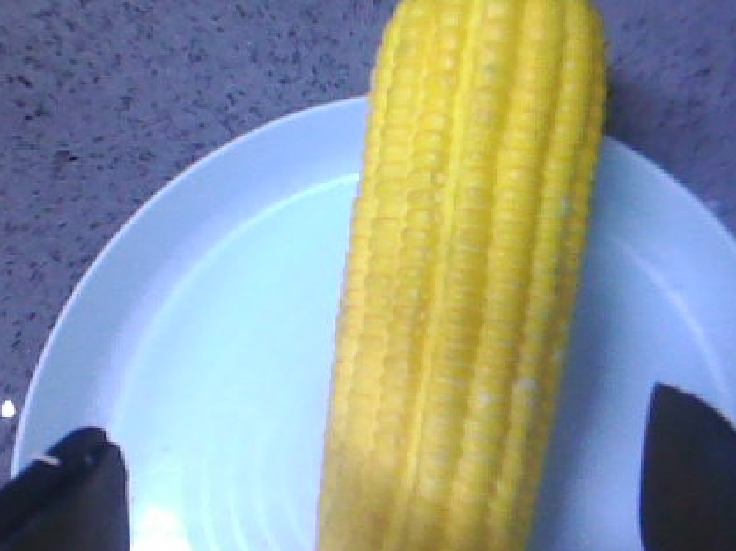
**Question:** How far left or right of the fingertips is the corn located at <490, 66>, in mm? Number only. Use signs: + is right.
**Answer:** 19

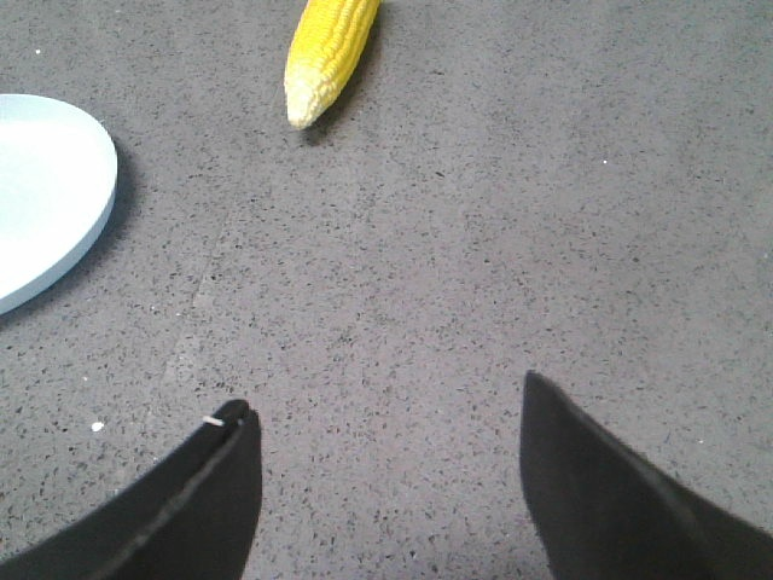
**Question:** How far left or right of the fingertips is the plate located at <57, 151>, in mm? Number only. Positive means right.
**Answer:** -210

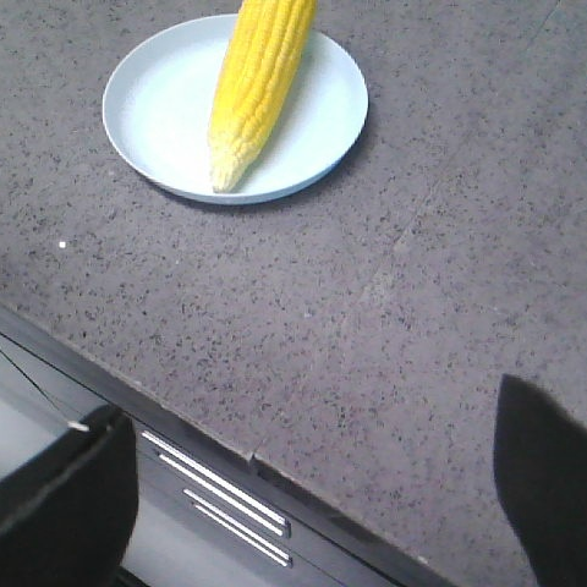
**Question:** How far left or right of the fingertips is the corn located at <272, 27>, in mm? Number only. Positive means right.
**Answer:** -30

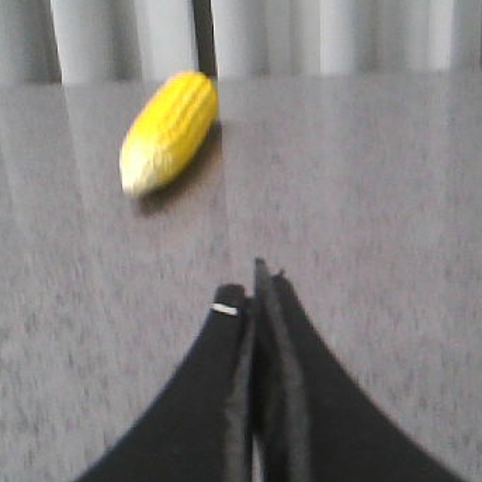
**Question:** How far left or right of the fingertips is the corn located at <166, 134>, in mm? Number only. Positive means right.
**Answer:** -57

